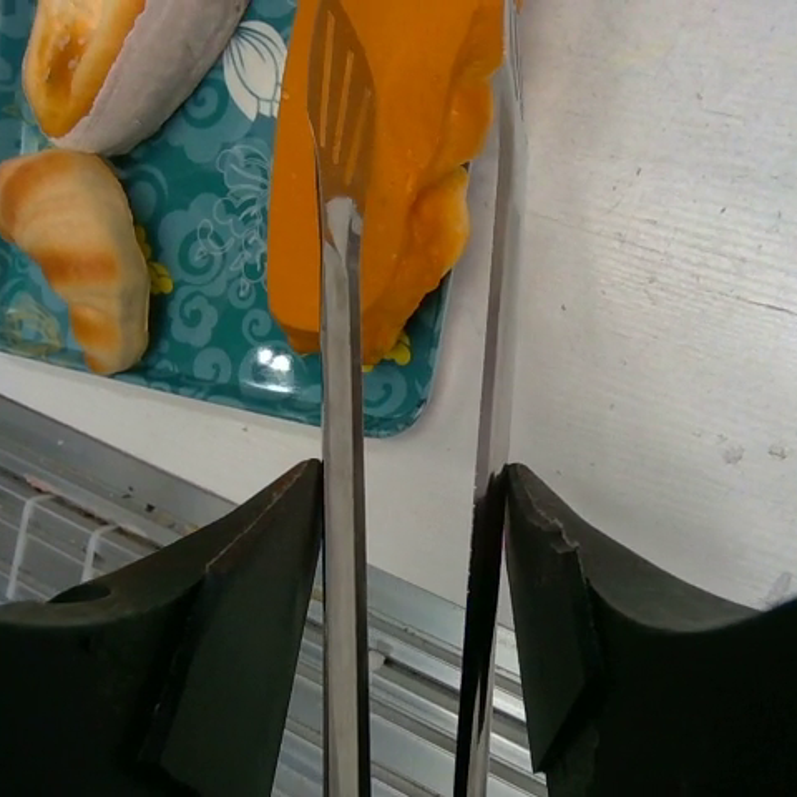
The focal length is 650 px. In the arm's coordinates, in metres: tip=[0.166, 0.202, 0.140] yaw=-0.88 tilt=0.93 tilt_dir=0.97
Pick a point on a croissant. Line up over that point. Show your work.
Croissant: pixel (58, 203)
Spot straight below the gripper: (532, 445)
Gap right in the image: about -0.190 m
Gap up in the image: about 0.101 m
Image right, in the arm's axes = (cos(yaw), sin(yaw)) = (cos(-0.88), sin(-0.88)) = (0.637, -0.771)
Image up, in the arm's axes = (-sin(yaw), cos(yaw)) = (0.771, 0.637)
Move = gap right * image right + gap up * image up = -0.190 * (0.637, -0.771) + 0.101 * (0.771, 0.637) = (-0.043, 0.211) m
New position = tip + move = (0.166, 0.202) + (-0.043, 0.211) = (0.123, 0.413) m
Distance to move = sqrt((-0.043)^2 + 0.211^2) = 0.215 m
Lined up to begin with (within 0.02 m)? 0.215 >= 0.02, so no
